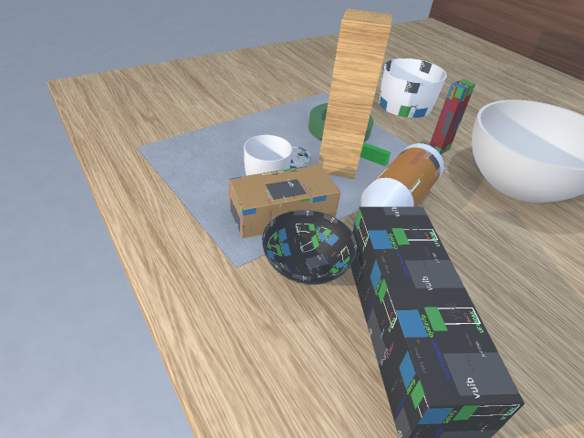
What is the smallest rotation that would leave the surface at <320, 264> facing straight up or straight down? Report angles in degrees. About 0 deg.
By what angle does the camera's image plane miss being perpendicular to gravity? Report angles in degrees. About 48 deg.
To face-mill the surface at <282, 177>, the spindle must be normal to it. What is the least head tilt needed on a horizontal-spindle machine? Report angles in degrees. About 90 deg.
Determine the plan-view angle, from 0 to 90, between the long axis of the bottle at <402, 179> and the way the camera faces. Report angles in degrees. About 29 deg.
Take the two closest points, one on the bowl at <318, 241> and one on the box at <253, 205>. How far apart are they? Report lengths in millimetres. About 15 millimetres.
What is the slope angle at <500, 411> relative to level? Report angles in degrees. About 90 deg.
